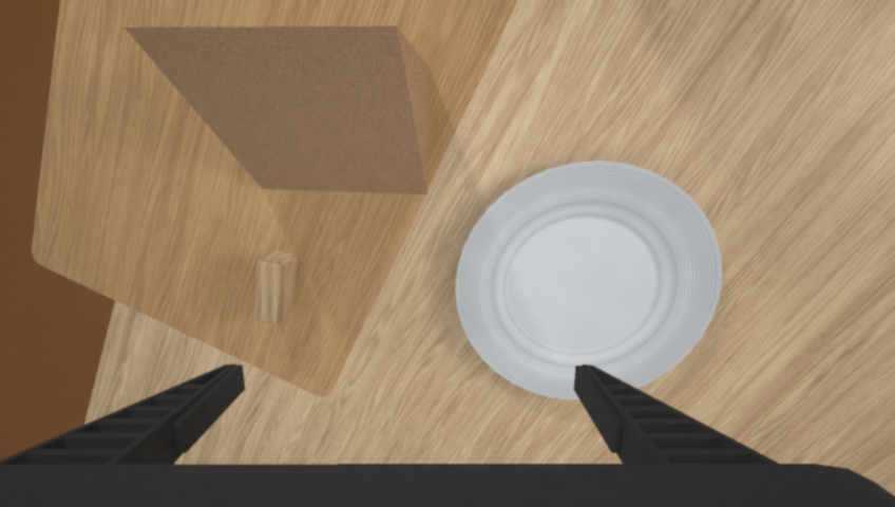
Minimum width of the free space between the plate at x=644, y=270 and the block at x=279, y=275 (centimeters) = 16
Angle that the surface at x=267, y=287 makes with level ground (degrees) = 0
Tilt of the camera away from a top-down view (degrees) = 18
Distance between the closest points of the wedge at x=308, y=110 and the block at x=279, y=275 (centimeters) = 6
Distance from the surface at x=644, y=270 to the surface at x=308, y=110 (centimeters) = 31
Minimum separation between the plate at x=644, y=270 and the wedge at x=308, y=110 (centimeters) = 5
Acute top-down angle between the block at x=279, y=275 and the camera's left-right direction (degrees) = 77
